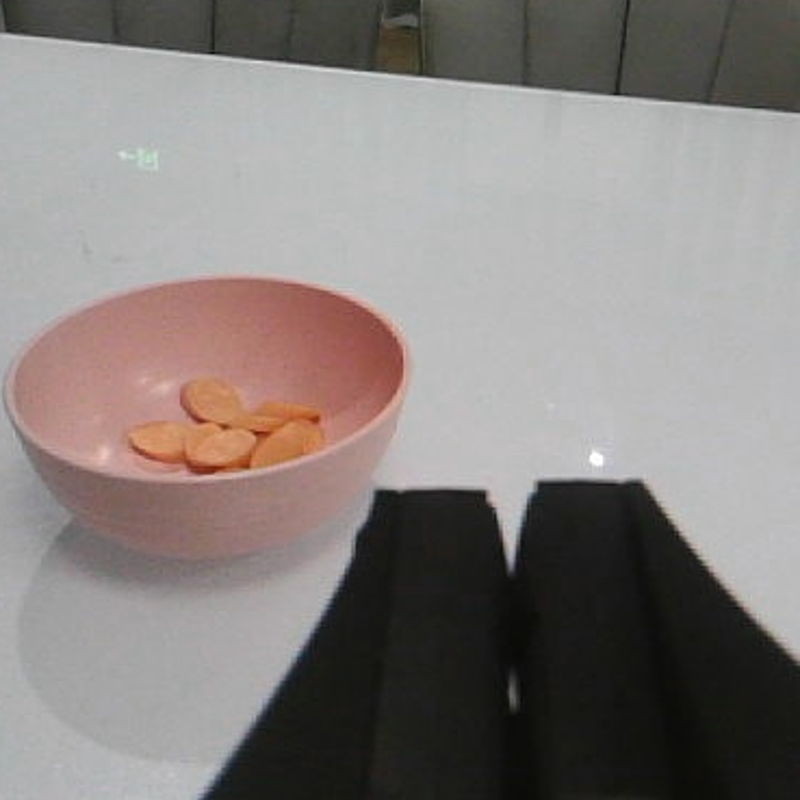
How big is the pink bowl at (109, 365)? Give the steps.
True size ≈ 11.8 cm
Edges: (9, 417), (397, 417)
Size in the image = 397 − 9 = 388 px
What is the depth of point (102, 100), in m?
0.80
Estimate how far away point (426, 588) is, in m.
0.10
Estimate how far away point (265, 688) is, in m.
0.32
